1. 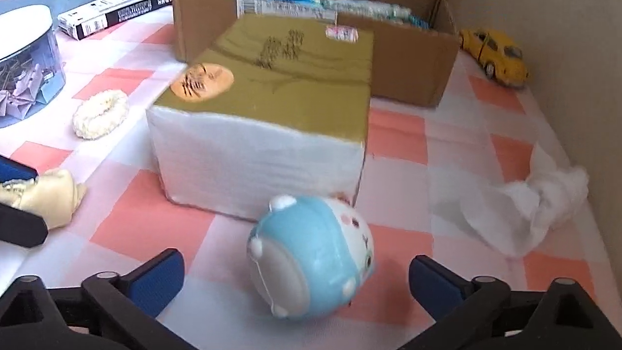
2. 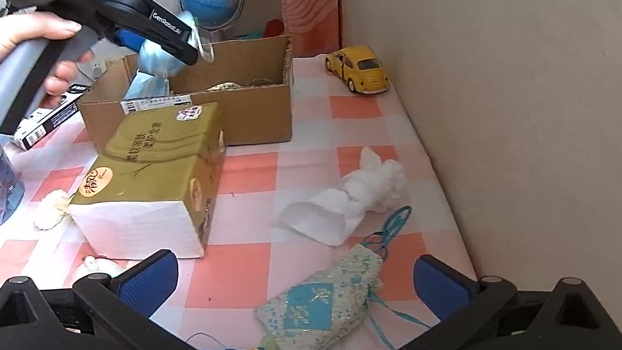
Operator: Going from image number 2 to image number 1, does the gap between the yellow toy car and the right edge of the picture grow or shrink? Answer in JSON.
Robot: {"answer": "shrink"}
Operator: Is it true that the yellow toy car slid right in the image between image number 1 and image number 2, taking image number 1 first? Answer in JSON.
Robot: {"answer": "no"}
